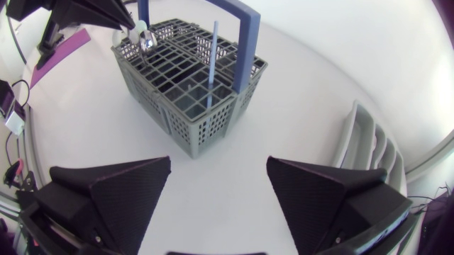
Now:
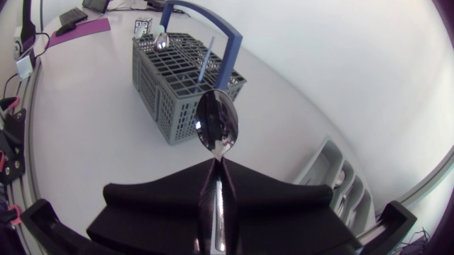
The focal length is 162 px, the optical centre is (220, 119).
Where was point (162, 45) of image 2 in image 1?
[148, 45]
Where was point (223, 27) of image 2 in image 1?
[226, 7]
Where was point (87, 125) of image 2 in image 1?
[98, 162]
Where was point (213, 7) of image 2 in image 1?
out of view
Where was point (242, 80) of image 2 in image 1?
[263, 64]
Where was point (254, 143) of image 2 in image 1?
[284, 127]
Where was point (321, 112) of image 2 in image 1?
[340, 70]
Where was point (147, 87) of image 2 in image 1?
[147, 101]
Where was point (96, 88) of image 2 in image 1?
[93, 113]
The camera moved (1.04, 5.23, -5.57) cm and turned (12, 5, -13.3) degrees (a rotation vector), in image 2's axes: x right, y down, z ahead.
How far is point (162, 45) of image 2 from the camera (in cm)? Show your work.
In image 1: (148, 45)
Lens distortion: too large to triangulate
Depth by eye: about 26.0 cm
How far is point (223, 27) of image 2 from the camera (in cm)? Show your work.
In image 1: (226, 7)
Lens distortion: too large to triangulate
Depth by eye: about 19.0 cm
